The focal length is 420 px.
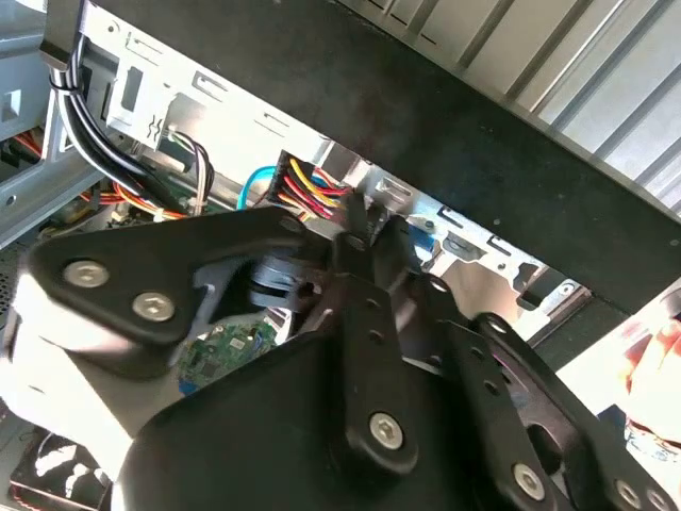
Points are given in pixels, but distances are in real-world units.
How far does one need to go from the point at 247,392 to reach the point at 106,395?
0.071 feet

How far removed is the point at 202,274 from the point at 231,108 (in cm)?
7.0

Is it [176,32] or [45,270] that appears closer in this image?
[45,270]

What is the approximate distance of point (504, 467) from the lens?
67mm

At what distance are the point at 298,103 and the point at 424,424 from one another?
0.097m

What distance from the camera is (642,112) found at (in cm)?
28.0

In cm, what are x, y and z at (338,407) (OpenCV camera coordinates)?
(0.0, 2.5, 6.8)

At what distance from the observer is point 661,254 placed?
0.143 m

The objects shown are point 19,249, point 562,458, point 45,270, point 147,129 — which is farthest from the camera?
point 19,249

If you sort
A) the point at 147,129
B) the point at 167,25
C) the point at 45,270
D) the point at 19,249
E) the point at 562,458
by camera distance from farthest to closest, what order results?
the point at 19,249 → the point at 147,129 → the point at 167,25 → the point at 562,458 → the point at 45,270

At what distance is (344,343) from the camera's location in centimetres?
7.9

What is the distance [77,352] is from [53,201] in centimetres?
21.2

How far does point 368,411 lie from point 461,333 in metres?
0.041

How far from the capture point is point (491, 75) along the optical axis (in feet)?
0.902

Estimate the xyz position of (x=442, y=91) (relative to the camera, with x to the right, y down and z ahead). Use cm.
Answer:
(3.0, -4.7, 12.2)

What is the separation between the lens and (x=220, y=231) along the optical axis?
0.320 ft

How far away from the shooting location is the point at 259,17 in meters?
0.117

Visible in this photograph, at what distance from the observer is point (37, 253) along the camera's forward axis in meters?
0.070

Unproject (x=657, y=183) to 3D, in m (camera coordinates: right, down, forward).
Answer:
(0.233, -0.051, 0.305)

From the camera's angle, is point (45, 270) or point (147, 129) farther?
point (147, 129)

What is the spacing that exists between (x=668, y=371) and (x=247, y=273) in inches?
14.73

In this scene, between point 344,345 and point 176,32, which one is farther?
point 176,32

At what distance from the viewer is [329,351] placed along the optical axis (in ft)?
0.279
